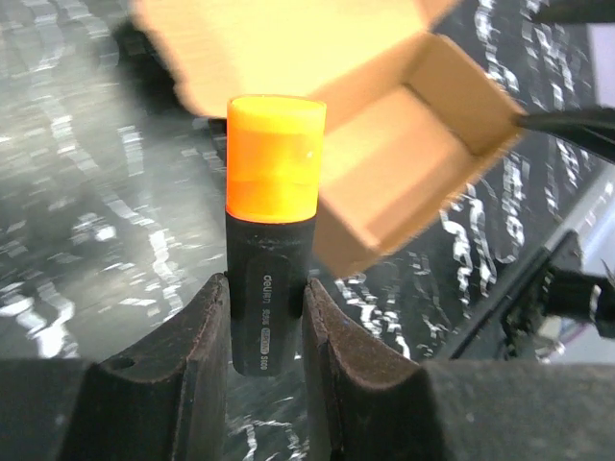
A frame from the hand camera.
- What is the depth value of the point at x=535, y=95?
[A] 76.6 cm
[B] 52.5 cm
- [B]
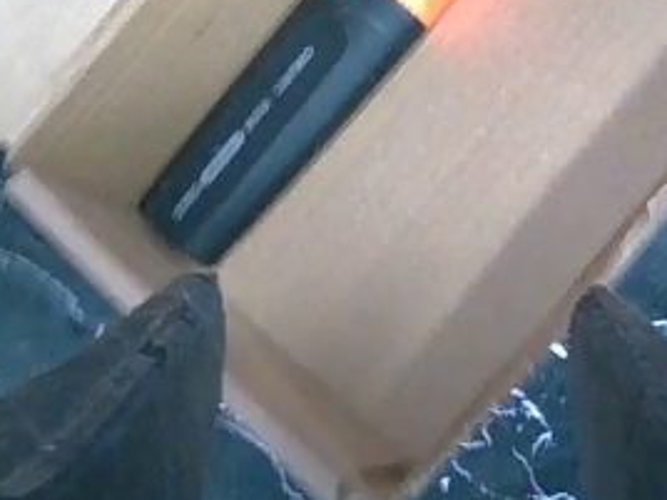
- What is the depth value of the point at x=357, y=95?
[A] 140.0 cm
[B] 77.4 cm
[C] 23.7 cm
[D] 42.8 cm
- [C]
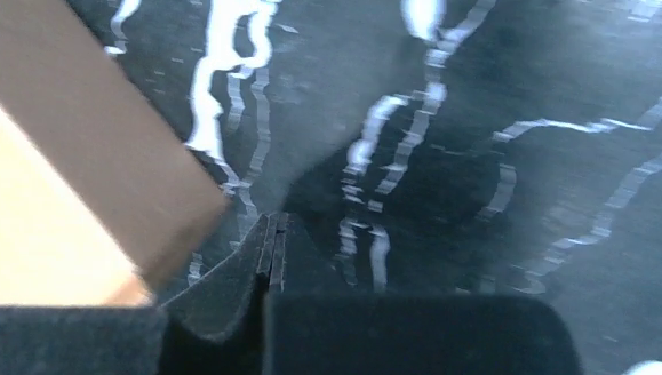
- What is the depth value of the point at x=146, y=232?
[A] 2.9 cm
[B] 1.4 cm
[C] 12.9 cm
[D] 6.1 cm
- [C]
